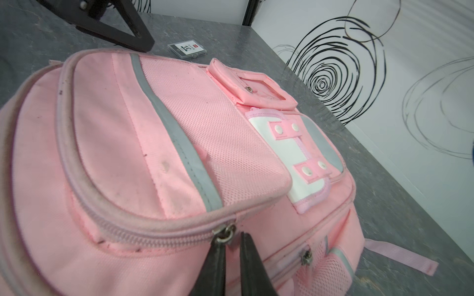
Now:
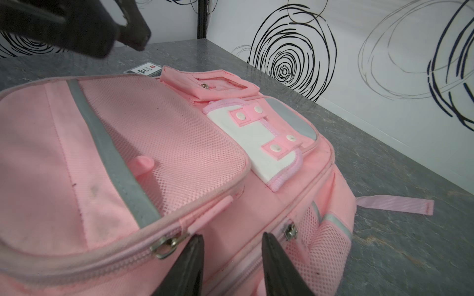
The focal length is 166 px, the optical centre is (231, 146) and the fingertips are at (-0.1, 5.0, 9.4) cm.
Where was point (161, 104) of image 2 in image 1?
[209, 99]
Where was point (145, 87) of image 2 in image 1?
[195, 77]
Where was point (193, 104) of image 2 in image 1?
[235, 105]
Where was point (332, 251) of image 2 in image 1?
[334, 285]
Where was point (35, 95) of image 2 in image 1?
[104, 62]
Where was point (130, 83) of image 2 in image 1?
[182, 69]
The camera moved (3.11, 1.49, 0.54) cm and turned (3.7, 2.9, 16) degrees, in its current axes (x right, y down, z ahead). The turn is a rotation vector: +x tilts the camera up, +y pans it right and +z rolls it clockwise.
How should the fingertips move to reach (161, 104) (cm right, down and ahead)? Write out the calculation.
Match in image 1: (209, 99)
Lens distortion: small
With the camera's turn undone = (209, 99) rotated by (-3.7, -2.9, -16) degrees = (190, 119)
Shift in x = 190 − 161 = 29 px
Pixels from centre = 190 − 231 = -41 px
Depth = (focal length × move right − pixels from centre × move ahead) ÷ shift = (166 × 3.11 − (-41) × 0.54) ÷ 29 = (516.26 − (-22.14)) ÷ 29 = 538.4 ÷ 29 = 18.6 cm
Right of the camera ≈ -7.8 cm
Down from the camera ≈ -4.5 cm
Offset = (right, down, depth) − fingertips = (-7.8, -4.5, 18.6) − (-0.1, 5.0, 9.4) = (-7.7, -9.5, 9.2) cm
Between the fingers? no
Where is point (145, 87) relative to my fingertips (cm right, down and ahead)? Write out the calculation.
Match in image 1: (195, 77)
Lens distortion: small, but non-square pixels can throw off triangulation
Depth ≈ 20.0 cm
Right of the camera ≈ -10.4 cm
Down from the camera ≈ -6.7 cm
Offset = (right, down, depth) − fingertips = (-10.4, -6.7, 20.0) − (-0.1, 5.0, 9.4) = (-10.3, -11.7, 10.6) cm
Between the fingers? no
